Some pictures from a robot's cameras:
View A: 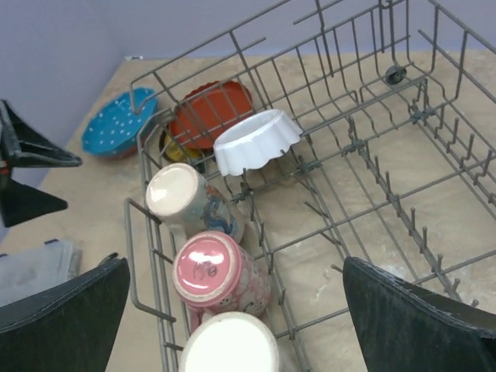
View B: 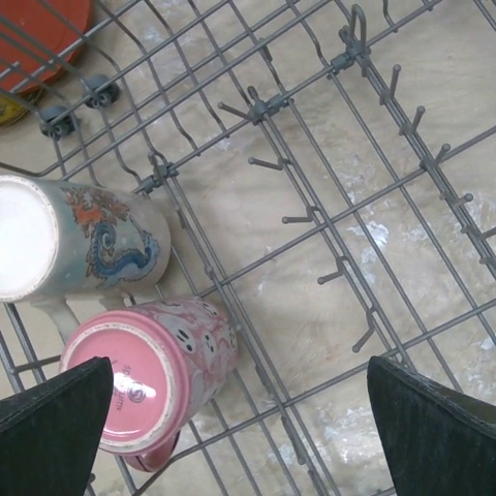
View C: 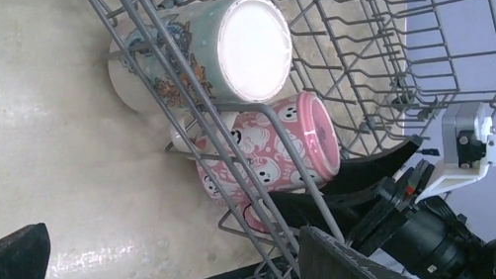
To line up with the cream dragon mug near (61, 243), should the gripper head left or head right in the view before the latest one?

left

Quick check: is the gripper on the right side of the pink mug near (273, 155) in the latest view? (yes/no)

no

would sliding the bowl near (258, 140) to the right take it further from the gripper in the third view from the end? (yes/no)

yes

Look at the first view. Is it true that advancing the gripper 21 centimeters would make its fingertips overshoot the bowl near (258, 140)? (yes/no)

no

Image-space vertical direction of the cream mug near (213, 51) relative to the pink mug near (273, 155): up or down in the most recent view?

up

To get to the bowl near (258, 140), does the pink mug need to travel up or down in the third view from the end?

up

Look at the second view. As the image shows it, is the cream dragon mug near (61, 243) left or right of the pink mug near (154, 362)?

left

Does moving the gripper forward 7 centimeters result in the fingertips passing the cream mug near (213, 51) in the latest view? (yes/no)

no

